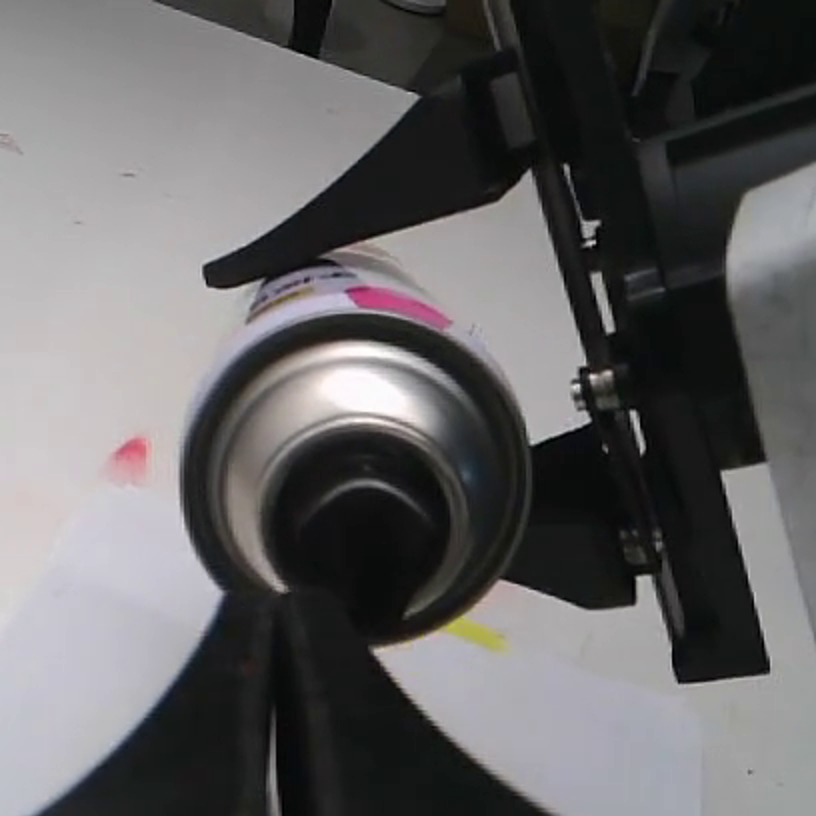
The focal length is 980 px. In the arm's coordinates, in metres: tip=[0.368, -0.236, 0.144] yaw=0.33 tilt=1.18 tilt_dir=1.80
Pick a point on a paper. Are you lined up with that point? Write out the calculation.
Paper: pixel (95, 663)
Spot straight below the gripper: below the picture
Offset right in the picture ≈ -0.013 m
Offset up in the picture ≈ 0.114 m
Picture right, in the arm's axes = (cos(yaw), sin(yaw)) = (cos(0.33), sin(0.33)) = (0.946, 0.324)
Picture up, in the arm's axes = (-sin(yaw), cos(yaw)) = (-0.324, 0.946)
Move = offset right * picture right + offset up * picture up = -0.013 * (0.946, 0.324) + 0.114 * (-0.324, 0.946) = (-0.049, 0.104) m
New position = tip + move = (0.368, -0.236) + (-0.049, 0.104) = (0.319, -0.132) m
Length of the move = sqrt((-0.049)^2 + 0.104^2) = 0.115 m
Lined up (within 0.02 m)? 0.115 >= 0.02, so no
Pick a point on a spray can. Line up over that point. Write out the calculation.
Spray can: pixel (473, 429)
Spot straight below the gripper: below the picture
Offset right in the picture ≈ 0.030 m
Offset up in the picture ≈ 0.050 m
Picture right, in the arm's axes = (cos(yaw), sin(yaw)) = (cos(0.33), sin(0.33)) = (0.946, 0.324)
Picture up, in the arm's axes = (-sin(yaw), cos(yaw)) = (-0.324, 0.946)
Move = offset right * picture right + offset up * picture up = 0.030 * (0.946, 0.324) + 0.050 * (-0.324, 0.946) = (0.012, 0.057) m
New position = tip + move = (0.368, -0.236) + (0.012, 0.057) = (0.380, -0.179) m
Length of the move = sqrt(0.012^2 + 0.057^2) = 0.058 m
Already lined up (within 0.02 m)? 0.058 >= 0.02, so no
